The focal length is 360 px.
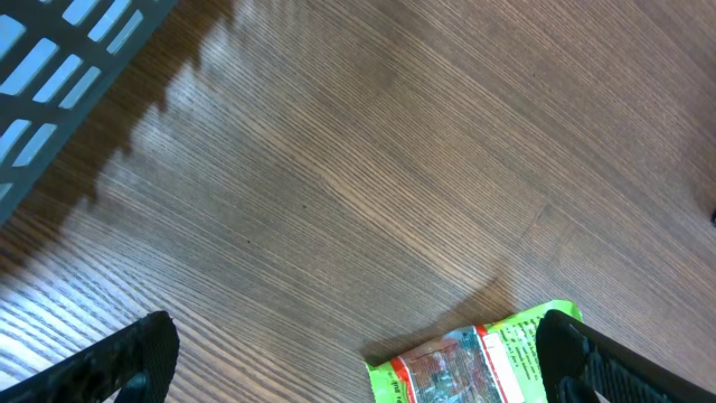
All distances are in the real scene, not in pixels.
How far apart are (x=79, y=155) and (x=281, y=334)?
18.2 cm

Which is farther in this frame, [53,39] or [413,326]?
[413,326]

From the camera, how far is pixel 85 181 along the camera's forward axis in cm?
23.7

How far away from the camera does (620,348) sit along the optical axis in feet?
0.230

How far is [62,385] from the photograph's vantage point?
0.062 meters

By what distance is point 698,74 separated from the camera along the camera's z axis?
32.6cm

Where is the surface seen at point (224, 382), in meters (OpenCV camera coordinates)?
(-0.097, 0.130, 0.260)

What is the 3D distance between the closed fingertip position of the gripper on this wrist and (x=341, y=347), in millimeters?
195

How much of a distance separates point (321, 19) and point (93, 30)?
0.474 ft

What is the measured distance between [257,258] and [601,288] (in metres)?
0.294

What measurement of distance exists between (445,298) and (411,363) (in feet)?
0.186

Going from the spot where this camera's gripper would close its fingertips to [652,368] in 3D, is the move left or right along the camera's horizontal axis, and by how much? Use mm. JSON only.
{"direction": "right", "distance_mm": 53}

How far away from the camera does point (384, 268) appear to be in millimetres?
278

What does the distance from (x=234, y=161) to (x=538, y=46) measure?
25.8 centimetres

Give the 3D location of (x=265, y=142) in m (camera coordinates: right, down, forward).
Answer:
(-0.066, -0.042, 0.257)

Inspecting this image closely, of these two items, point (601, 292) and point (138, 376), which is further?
point (601, 292)

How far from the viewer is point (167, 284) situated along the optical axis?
0.819 feet

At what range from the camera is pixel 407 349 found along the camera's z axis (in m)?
0.284

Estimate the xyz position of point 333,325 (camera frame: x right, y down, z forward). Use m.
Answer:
(-0.019, 0.092, 0.273)

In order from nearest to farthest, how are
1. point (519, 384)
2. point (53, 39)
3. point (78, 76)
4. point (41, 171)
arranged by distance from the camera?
point (53, 39) < point (78, 76) < point (41, 171) < point (519, 384)

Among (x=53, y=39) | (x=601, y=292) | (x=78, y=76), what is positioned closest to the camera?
(x=53, y=39)

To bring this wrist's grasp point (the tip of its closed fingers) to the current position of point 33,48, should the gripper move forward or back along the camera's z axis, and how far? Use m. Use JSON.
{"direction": "forward", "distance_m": 0.047}

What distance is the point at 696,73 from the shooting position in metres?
0.326

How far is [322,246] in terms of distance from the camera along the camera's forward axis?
26.8 centimetres

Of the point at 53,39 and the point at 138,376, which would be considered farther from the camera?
the point at 53,39

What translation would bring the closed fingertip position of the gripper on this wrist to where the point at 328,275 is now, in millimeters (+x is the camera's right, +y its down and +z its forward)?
(-22, 21, 175)

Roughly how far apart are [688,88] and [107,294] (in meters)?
0.503
